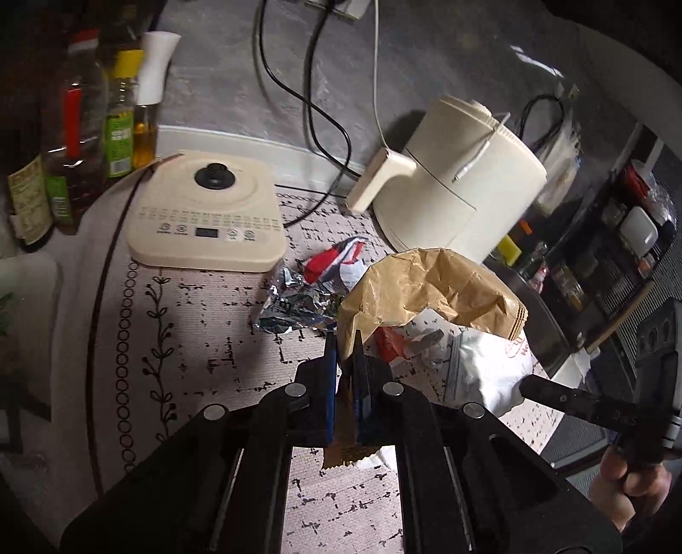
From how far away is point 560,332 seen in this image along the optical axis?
56.0cm

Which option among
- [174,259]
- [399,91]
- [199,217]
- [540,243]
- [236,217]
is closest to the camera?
[174,259]

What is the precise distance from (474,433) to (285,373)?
177 millimetres

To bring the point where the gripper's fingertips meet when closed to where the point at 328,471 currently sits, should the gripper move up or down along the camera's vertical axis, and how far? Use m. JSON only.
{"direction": "down", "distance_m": 0.118}

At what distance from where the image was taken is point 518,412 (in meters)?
0.281

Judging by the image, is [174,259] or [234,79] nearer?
[174,259]

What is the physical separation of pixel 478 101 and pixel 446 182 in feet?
1.002

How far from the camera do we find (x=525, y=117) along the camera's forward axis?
45.2 cm

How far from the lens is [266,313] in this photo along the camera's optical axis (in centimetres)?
21.7

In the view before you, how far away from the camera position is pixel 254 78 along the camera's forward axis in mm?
298

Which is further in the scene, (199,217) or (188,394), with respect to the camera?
(199,217)

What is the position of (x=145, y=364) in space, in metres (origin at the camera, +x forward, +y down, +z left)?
(0.152, 0.071, 0.151)

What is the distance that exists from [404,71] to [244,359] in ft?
1.588

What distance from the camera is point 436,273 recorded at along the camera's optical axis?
0.137 meters

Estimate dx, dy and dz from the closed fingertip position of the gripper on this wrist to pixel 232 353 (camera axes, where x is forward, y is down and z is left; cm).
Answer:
(6.6, 3.2, 8.9)

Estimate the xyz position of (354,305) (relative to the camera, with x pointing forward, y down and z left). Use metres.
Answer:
(0.123, 0.015, -0.007)

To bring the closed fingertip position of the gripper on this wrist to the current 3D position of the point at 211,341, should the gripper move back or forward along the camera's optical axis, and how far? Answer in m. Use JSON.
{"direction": "forward", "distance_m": 0.064}

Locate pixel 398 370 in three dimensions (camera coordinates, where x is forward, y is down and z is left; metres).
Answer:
(0.256, 0.102, -0.061)

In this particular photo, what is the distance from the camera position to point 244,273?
257mm

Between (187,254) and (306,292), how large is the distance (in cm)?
11.7

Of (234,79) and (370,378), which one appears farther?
(234,79)

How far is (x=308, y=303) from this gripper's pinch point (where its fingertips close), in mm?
112

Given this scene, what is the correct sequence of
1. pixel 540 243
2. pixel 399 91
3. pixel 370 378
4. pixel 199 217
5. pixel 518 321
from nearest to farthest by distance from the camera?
1. pixel 370 378
2. pixel 518 321
3. pixel 199 217
4. pixel 399 91
5. pixel 540 243

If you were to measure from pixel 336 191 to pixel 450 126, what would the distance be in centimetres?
23.9

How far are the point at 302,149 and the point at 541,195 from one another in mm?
715

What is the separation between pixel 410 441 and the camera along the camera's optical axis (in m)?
0.055

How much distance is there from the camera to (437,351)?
301 mm
